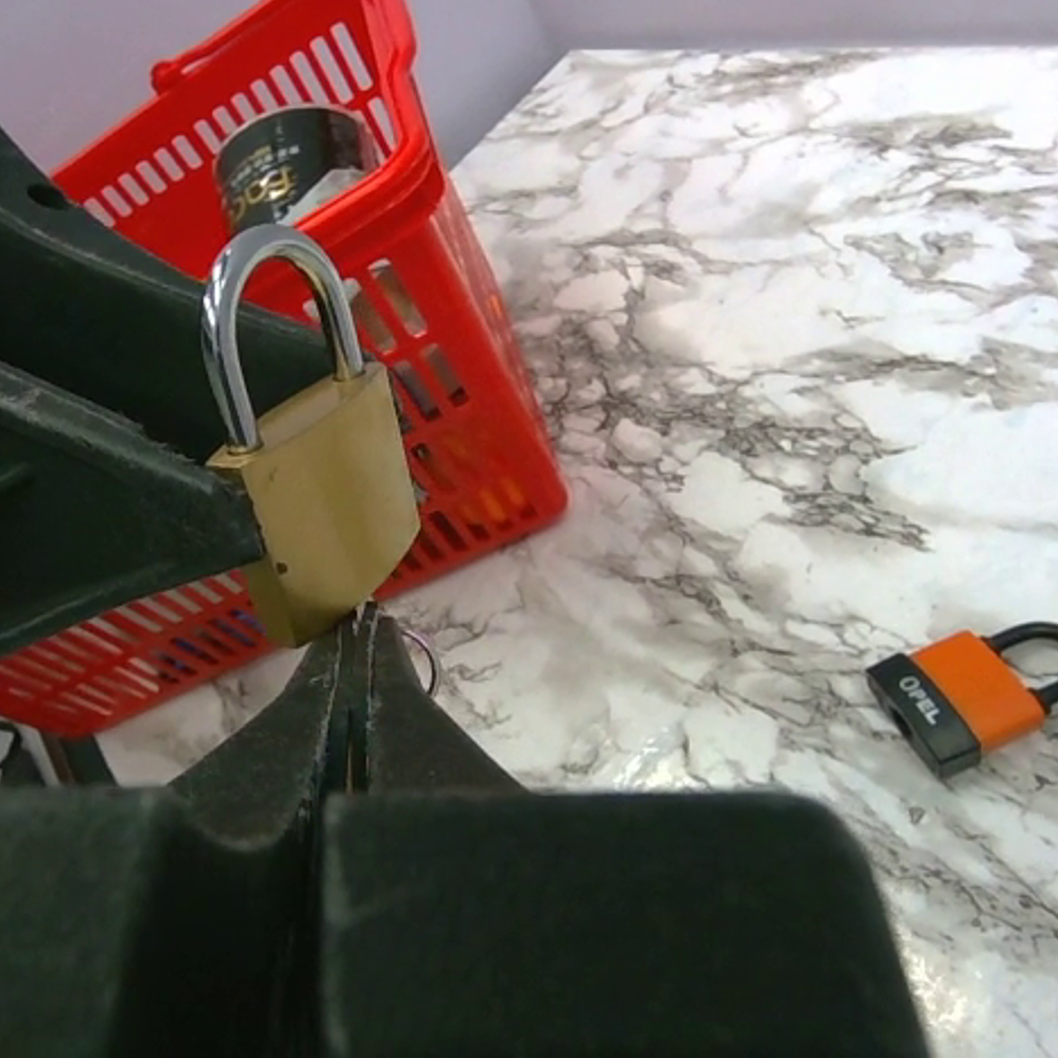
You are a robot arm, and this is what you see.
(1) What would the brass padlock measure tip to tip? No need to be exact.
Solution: Approx. 0.06 m.
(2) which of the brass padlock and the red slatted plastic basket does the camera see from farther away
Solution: The red slatted plastic basket.
